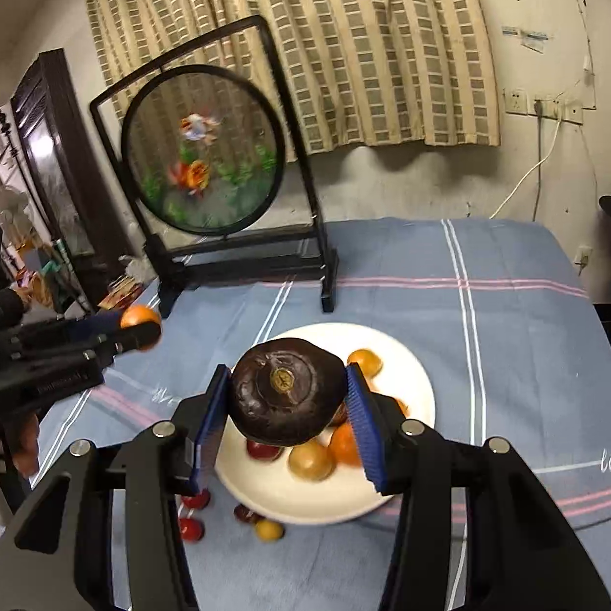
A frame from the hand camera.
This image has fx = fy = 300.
### If you slide a card upward over the picture from the bottom, which of the dark red fruit near x=202, y=501 or the large dark purple fruit near x=289, y=385 disappears sooner?
A: the dark red fruit
B: the large dark purple fruit
A: the dark red fruit

### Which half, bottom or top, does the dark red fruit near x=202, y=501 occupy after the frame is given a three-quarter turn anticlockwise?
A: top
B: bottom
A: top

### With a depth crop keeping only points closer than some threshold, which of the large dark purple fruit near x=289, y=385 or the dark red fruit near x=202, y=501 could be kept while the other is removed?
A: the large dark purple fruit
B: the dark red fruit
A: the large dark purple fruit

